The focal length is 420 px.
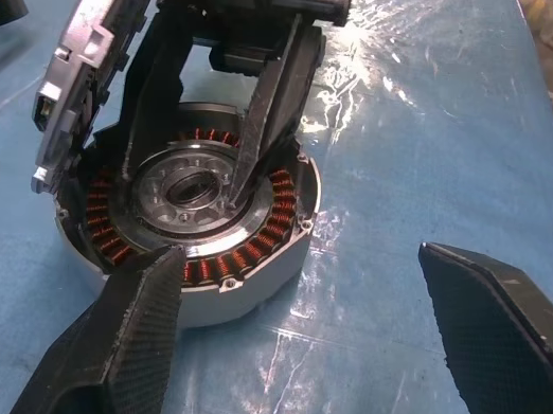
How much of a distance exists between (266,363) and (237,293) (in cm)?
2.8

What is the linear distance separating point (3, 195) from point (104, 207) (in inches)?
2.83

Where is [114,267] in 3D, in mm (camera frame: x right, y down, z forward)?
(-50, 19, 127)

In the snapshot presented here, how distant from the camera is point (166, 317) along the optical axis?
0.284 feet

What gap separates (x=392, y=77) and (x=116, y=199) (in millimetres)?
189

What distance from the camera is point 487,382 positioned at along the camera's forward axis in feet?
0.243

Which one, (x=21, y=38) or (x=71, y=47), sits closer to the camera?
(x=71, y=47)

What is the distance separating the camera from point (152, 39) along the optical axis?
155mm

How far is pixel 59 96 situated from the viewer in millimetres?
106

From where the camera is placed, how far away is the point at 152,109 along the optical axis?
0.506ft

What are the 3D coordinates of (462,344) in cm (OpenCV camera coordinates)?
(3.7, 2.8, 8.4)

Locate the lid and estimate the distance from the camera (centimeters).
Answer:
[87,63], 10.8 centimeters

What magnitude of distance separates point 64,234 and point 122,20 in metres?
0.066

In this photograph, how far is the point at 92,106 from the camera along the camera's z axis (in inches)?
4.94

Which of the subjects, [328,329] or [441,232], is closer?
[328,329]

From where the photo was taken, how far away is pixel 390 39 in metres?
0.295

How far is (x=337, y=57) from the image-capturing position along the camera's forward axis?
0.900 feet

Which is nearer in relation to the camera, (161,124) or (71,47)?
(71,47)
